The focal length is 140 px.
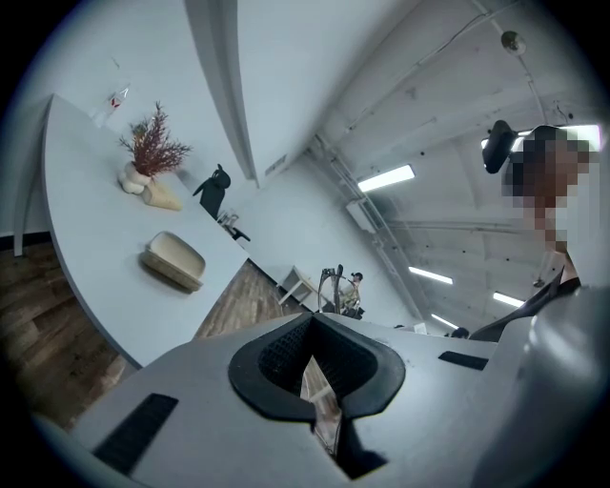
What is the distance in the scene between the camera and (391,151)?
2037mm

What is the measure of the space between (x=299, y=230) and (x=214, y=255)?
311.5 centimetres

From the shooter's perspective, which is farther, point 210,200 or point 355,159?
point 355,159

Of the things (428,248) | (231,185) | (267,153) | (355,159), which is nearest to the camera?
(267,153)

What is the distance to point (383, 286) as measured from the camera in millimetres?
4622

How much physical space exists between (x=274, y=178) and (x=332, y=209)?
1705mm

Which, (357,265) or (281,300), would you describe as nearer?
(281,300)

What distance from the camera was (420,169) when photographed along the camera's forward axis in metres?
1.922

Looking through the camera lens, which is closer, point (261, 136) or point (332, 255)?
point (261, 136)

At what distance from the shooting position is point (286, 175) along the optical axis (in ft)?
11.151

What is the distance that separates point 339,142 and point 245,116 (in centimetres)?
233.0

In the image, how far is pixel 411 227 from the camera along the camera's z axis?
3.002m

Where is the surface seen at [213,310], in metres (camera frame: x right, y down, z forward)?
(-0.992, 0.710, 1.264)

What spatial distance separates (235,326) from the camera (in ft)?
4.395

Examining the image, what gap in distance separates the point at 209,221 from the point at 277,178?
9.463 ft

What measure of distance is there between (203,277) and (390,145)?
2.848 meters

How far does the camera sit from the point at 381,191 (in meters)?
3.050

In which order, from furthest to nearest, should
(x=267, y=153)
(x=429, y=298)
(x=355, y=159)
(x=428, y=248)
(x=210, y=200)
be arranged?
(x=429, y=298) → (x=428, y=248) → (x=355, y=159) → (x=267, y=153) → (x=210, y=200)

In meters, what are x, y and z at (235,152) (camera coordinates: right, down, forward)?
(-0.912, -1.110, 1.515)

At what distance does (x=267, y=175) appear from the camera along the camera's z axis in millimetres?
2792

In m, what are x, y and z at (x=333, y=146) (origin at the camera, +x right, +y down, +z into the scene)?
(0.485, -1.966, 2.622)

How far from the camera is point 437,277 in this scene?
2.596 metres

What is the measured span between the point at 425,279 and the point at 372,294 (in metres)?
1.954
